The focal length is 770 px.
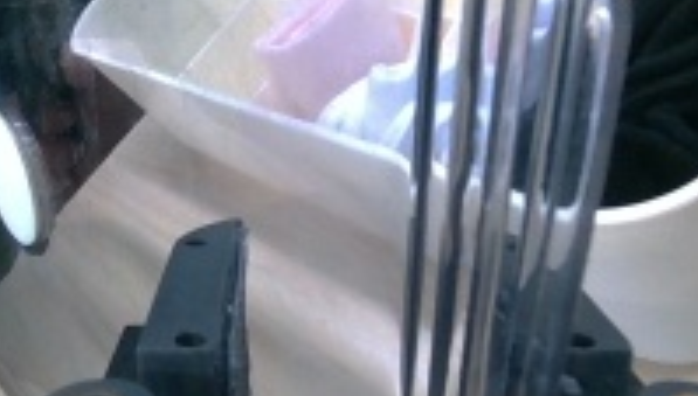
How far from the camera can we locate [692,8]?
16.1 centimetres

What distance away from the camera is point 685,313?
6.66 inches

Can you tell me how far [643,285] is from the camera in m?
0.16

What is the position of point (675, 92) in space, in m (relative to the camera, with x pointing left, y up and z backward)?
(-0.062, 0.020, -0.153)

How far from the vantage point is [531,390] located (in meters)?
0.08

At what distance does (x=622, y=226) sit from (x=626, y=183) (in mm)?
15

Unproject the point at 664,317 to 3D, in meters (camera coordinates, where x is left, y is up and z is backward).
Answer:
(-0.068, -0.026, -0.171)

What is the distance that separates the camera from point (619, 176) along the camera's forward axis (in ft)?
0.50

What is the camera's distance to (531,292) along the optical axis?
0.07 metres

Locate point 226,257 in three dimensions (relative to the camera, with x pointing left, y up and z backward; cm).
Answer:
(1.6, -0.8, -10.0)

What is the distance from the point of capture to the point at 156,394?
73mm

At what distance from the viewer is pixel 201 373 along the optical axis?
0.07m

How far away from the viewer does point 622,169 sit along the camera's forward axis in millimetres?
153
